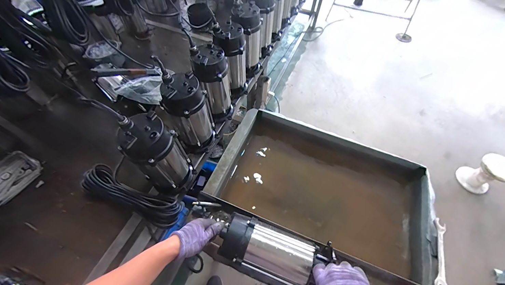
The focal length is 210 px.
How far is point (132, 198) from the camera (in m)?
0.678
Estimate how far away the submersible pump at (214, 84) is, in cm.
80.0
